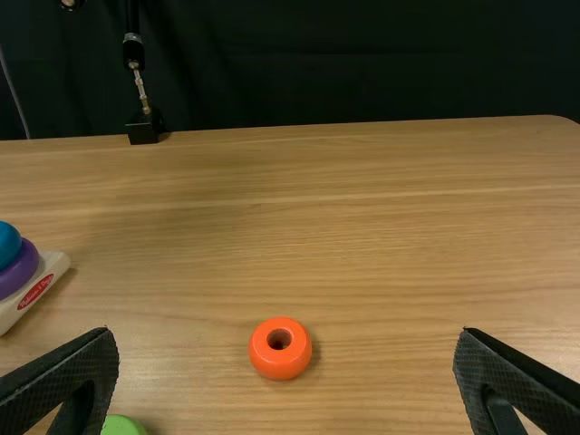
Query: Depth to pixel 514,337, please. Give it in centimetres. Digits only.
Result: 25.6
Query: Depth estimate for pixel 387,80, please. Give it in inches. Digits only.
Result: 25.6
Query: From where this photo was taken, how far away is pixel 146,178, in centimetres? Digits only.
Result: 47.6
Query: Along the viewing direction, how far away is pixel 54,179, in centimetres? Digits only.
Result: 48.9
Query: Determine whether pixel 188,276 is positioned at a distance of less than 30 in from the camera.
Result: Yes.
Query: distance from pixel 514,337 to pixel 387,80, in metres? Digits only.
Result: 0.524
